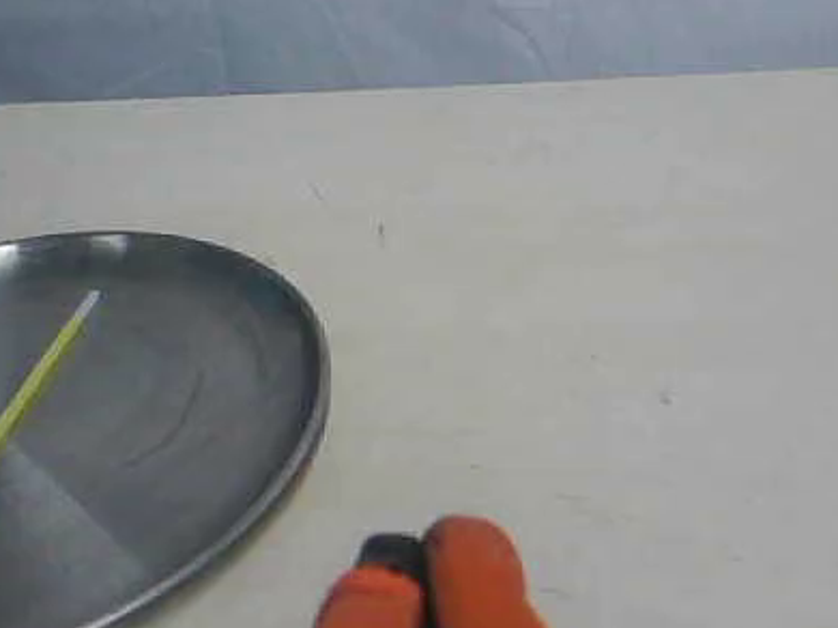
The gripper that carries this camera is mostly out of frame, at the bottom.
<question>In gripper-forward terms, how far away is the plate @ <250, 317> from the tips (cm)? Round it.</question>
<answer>32 centimetres</answer>
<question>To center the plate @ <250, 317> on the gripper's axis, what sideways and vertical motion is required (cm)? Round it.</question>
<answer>7 centimetres to the left and 8 centimetres down</answer>
